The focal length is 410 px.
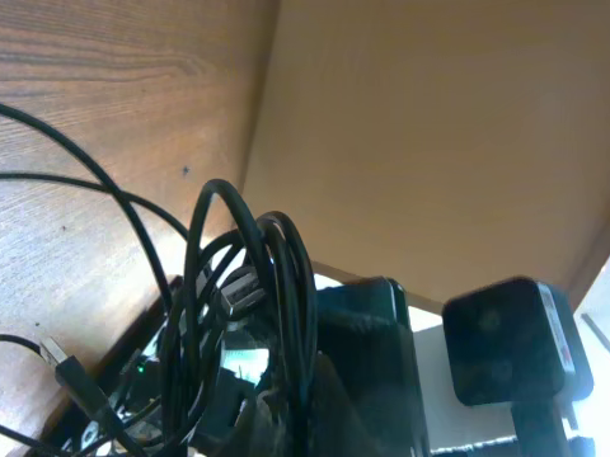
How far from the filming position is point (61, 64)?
26.5 cm

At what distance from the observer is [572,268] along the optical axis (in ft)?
2.81

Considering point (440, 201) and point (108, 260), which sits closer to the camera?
point (108, 260)

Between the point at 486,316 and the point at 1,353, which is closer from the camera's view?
the point at 486,316

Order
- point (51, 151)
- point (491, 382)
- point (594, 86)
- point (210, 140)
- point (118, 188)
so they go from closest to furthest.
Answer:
1. point (491, 382)
2. point (51, 151)
3. point (118, 188)
4. point (210, 140)
5. point (594, 86)

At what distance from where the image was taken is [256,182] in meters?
0.93

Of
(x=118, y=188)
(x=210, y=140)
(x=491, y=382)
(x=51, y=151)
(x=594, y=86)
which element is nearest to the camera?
(x=491, y=382)

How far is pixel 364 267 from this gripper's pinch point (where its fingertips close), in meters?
0.86

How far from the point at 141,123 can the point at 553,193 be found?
778 mm

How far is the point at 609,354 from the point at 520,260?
6.285 ft

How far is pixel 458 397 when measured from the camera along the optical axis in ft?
0.54

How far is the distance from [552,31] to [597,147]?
23.6 centimetres

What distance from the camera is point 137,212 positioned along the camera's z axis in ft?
1.43

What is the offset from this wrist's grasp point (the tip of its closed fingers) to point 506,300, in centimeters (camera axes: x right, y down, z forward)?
(7.8, -0.6, 6.3)

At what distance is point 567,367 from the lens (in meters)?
0.14

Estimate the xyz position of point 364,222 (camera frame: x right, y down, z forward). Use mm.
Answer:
(131, -13, 914)

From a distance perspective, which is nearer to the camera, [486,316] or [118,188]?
[486,316]

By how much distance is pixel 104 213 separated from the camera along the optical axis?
1.217 feet

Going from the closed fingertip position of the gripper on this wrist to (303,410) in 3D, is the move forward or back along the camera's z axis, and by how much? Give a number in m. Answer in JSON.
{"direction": "back", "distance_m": 0.025}

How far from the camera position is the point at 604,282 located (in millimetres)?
2265

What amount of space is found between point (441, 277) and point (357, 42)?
526mm

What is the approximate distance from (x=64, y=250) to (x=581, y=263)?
36.71 inches

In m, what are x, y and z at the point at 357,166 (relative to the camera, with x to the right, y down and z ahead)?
(0.111, -0.130, 0.872)

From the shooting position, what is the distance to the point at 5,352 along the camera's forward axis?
11.50 inches

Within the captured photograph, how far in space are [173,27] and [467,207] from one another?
0.67 metres

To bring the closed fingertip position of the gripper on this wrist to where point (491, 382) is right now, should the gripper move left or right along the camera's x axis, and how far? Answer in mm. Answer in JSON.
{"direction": "right", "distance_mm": 70}

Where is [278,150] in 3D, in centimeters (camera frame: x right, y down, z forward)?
(-5.6, -16.9, 89.6)
